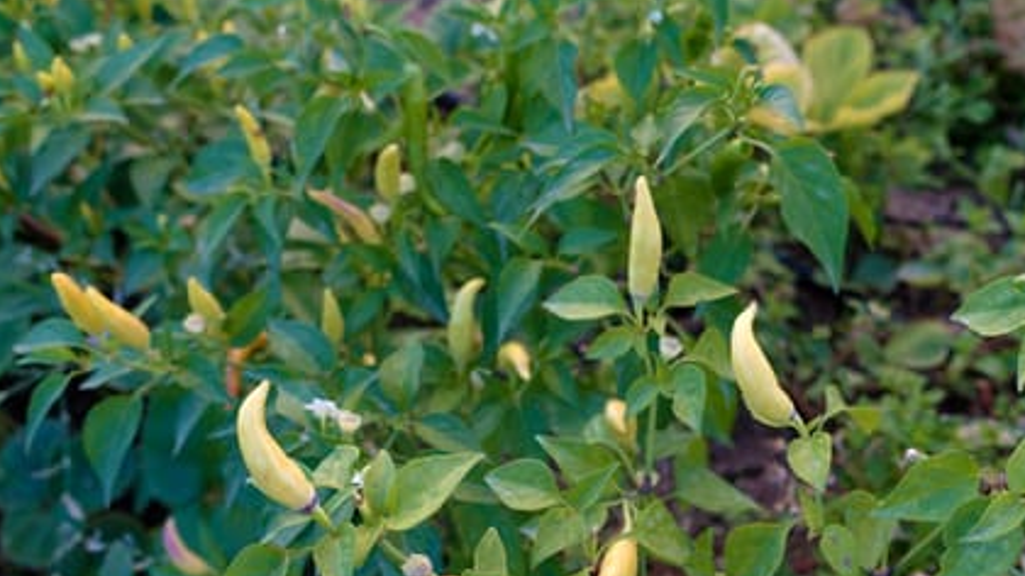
[request] depth from camera for the unripe pepper pod at (645, 245)
Round it. Tell me briefly.
[reply] Roughly 63 centimetres from the viewpoint.
[request] What's the distance to the green leaf at (813, 201) from the camera position? Round it. Answer in a sentence.
[reply] That's 65 centimetres.
[request] How much distance lies between the green leaf at (813, 201) and the unripe pepper pod at (645, 245), point to point? Round it. Tell me briefly.
[reply] Just about 6 centimetres.
